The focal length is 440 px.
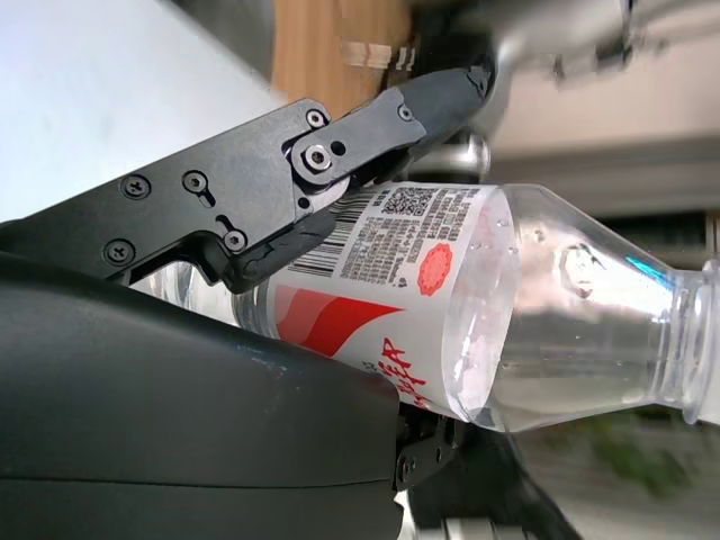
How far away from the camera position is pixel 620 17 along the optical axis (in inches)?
11.28

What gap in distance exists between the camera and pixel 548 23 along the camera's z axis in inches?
12.05

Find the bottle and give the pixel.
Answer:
(450, 305)

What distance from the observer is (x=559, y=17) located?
11.83 inches
